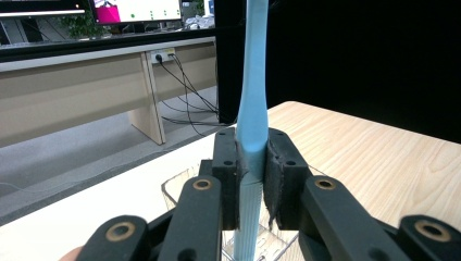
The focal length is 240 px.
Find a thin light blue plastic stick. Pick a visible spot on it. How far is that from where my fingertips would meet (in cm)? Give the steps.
Where the fingertips would meet: pixel (250, 146), depth: about 11.4 cm
Thin light blue plastic stick: pixel (251, 122), depth: about 8.9 cm
Ahead = object depth - fingertip depth = 8.9 - 11.4 = -2.5 cm
Right of the fingertips: about -0.2 cm
Down from the fingertips: about -1.1 cm
Straight-line distance = sqrt(ahead^2 + right^2 + down^2) = sqrt((-2.5)^2 + (-0.2)^2 + (-1.1)^2) = 2.7 cm
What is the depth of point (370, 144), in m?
0.43
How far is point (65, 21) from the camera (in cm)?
261.3
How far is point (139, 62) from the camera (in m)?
1.41
